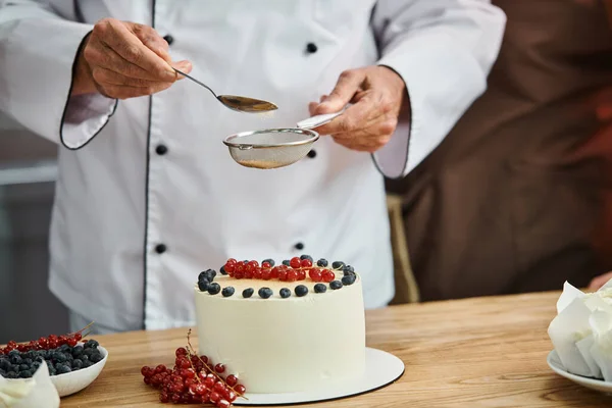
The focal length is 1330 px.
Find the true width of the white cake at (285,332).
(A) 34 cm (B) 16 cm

(B) 16 cm

